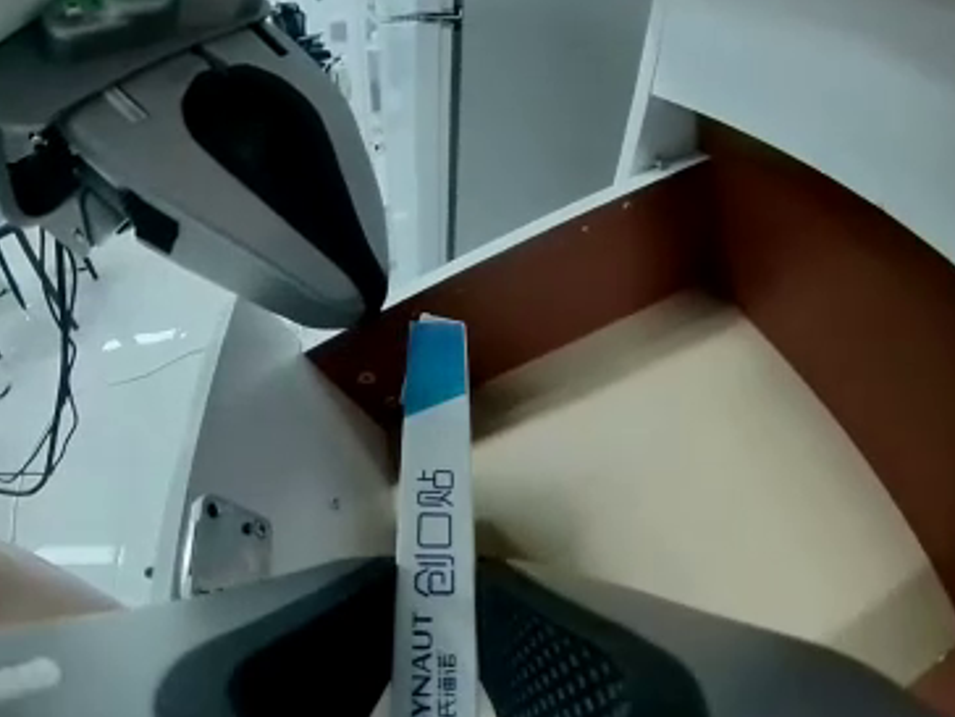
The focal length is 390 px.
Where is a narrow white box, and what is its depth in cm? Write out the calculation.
Position in the image: (436, 565)
Edge pixels: (397, 543), (473, 543)
Apparent size = 473 − 397 = 76 px
Actual size ≈ 2.1 cm
Distance = focal length × actual size ÷ apparent size = 390 × 2.1 ÷ 76 = 10.8 cm
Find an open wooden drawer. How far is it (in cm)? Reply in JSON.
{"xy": [733, 424], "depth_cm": 20.1}
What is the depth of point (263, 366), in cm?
20.0
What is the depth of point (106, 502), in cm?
88.6
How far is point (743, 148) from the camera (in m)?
0.163
